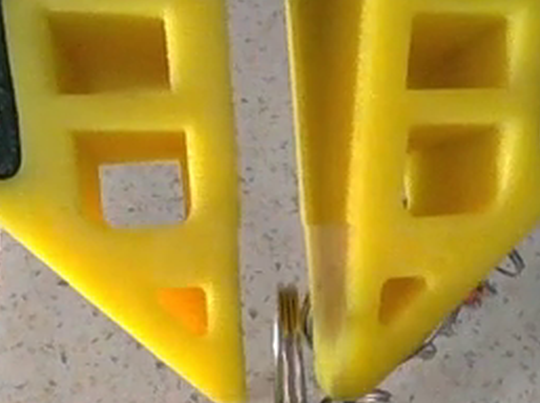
**Estimate depth: point (74, 217). (Unit: centimetres) Leave out the unit.**
7.9

**Give me the direct distance from point (30, 399) to point (148, 183). (Unit: centimetres) Leave out the unit.**
9.3

**Estimate the depth separation of point (30, 399) relative to point (333, 391). (Unit: centimetres) Leave out the unit.**
21.1

**If I'm looking through this camera, how far away is point (148, 183), in centimetres? Leave out the unit.**
33.5

**depth check: point (494, 385) vs point (175, 299), which is farther**
point (494, 385)

**Is point (366, 28) less than 5 cm out from the lens? Reply YES or NO.**
NO

